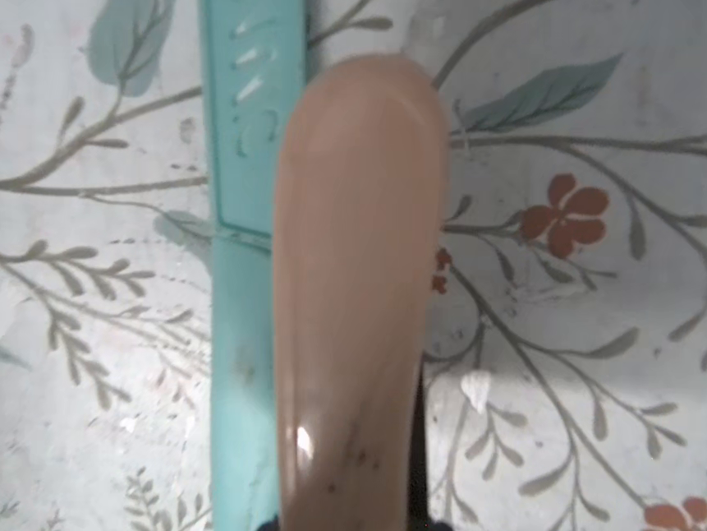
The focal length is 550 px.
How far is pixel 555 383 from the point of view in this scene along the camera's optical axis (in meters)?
0.121

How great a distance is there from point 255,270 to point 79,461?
0.071 meters

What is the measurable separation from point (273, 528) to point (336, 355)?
3.6 centimetres

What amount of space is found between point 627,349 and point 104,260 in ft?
0.378

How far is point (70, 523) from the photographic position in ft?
0.486

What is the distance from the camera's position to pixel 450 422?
126mm

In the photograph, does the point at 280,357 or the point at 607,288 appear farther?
the point at 607,288

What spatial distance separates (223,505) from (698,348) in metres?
0.110

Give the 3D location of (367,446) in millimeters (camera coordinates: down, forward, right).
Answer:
(23, 76, 2)

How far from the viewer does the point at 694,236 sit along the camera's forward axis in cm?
10.8

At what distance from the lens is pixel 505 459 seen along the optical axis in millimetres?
128

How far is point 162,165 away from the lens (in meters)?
0.117

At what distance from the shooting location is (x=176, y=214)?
0.392 feet

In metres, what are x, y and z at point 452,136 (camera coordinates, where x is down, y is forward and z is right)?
(-0.024, 0.108, 0.020)

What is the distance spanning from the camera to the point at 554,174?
0.108 m

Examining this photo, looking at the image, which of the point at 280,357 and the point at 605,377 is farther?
the point at 605,377

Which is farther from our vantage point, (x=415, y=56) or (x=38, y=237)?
(x=38, y=237)

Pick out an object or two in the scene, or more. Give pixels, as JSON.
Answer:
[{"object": "beige folding fruit knife", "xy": [356, 270]}]
